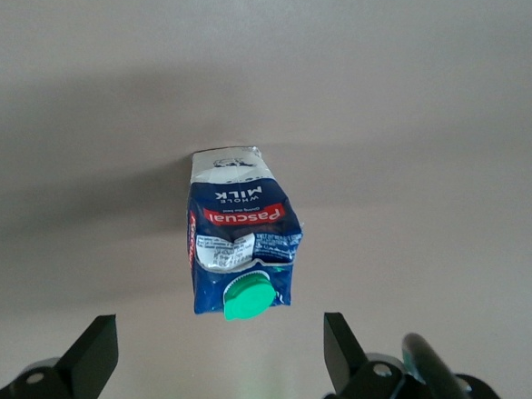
The side-to-side move that centers the gripper on the milk near (x=241, y=244) is 1.0cm to the right.
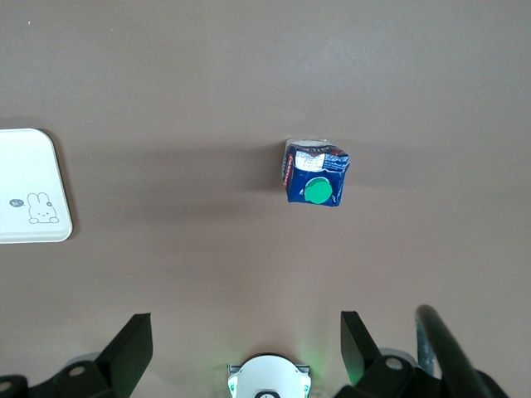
The side-to-side move that centers the gripper on the milk is 7.0cm to the right.
